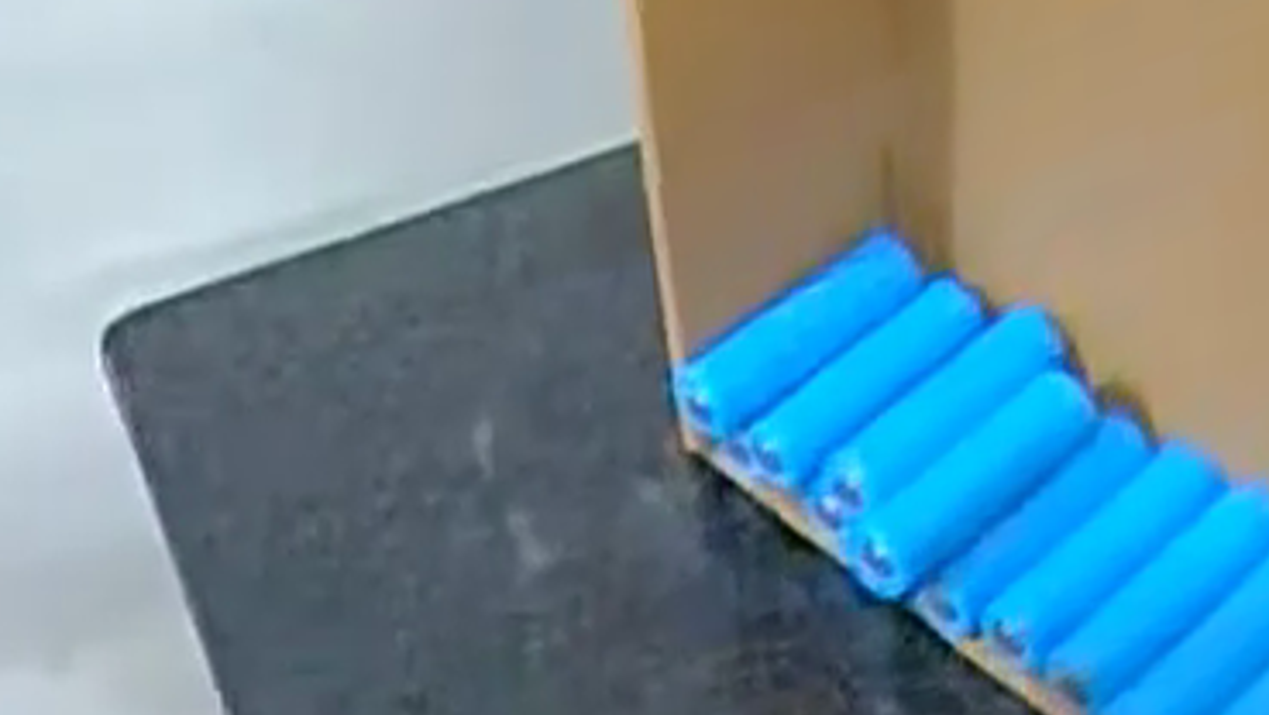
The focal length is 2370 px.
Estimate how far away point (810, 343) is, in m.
0.414
